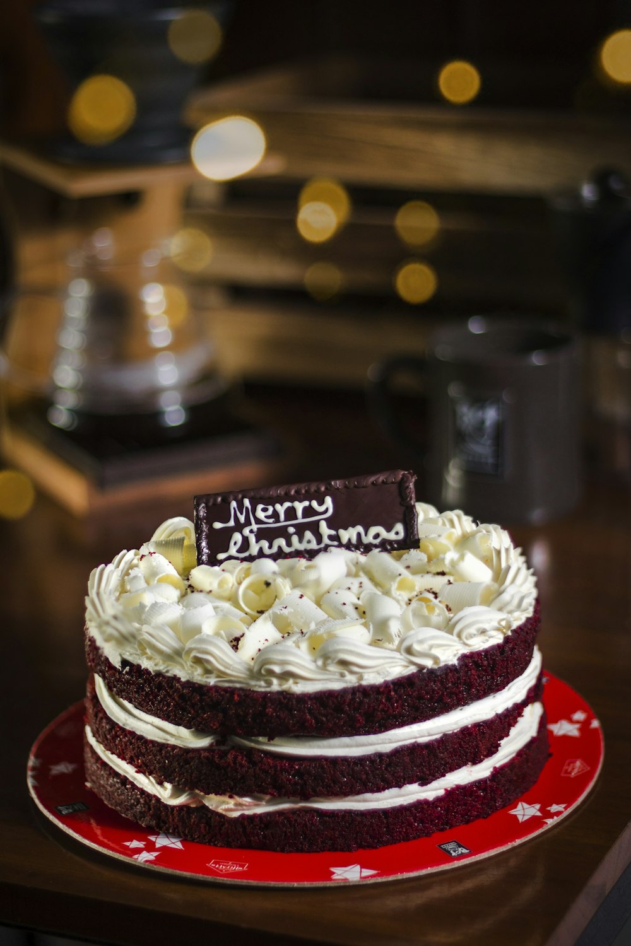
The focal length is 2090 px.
(1) the layered cake seen at (316,671), width
Tell me briefly.
Solution: Best guess: 189 mm.
(2) How far does the layered cake seen at (316,671) lie from the point of view of this shot? Tell me briefly.
Solution: That's 843 mm.
(3) The red cake board — real length? Tell me briefly.
Solution: Roughly 231 mm at its longest.
(4) From where the camera stands, is the dark grey mug or the red cake board closer? Tell me briefly.
Solution: The red cake board, it seems.
